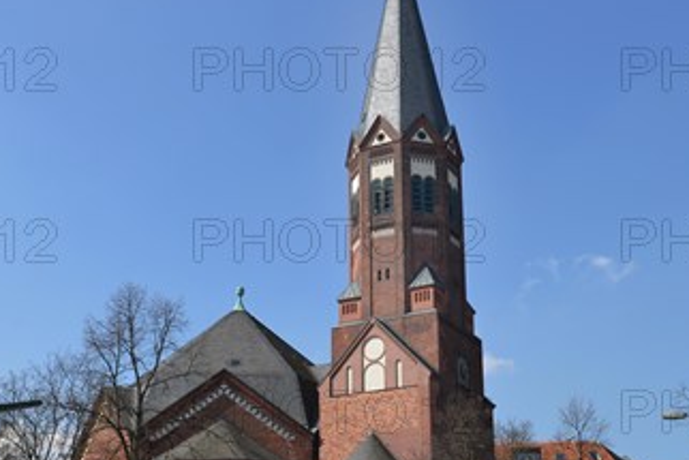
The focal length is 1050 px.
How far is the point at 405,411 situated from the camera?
2098 inches

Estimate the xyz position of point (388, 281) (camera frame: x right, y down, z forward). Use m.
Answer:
(2.41, 2.82, 57.30)

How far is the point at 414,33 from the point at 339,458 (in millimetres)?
25709

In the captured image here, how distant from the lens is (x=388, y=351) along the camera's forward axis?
5475 cm

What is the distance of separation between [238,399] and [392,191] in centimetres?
1428

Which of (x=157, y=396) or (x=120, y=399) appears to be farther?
(x=157, y=396)

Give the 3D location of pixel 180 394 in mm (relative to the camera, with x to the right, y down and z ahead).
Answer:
(-8928, 9010, 57328)

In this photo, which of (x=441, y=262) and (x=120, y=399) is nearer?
(x=120, y=399)

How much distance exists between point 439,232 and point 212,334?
1572 centimetres

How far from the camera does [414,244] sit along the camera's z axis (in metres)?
57.9

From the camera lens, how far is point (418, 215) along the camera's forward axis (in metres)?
58.6

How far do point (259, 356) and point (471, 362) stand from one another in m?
12.5

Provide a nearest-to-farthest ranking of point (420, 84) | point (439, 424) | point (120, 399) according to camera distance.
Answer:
point (120, 399) < point (439, 424) < point (420, 84)

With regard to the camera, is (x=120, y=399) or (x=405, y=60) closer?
(x=120, y=399)

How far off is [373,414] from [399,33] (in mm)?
22911

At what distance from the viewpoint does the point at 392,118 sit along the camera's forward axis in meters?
60.7

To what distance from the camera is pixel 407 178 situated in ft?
193

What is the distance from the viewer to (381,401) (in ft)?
178

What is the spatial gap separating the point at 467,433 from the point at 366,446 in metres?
7.70

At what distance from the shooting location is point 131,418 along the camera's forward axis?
164ft

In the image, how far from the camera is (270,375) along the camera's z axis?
60558 mm

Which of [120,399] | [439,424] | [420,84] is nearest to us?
[120,399]

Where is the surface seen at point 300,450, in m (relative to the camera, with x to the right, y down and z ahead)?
(-2.36, 11.81, 55.74)
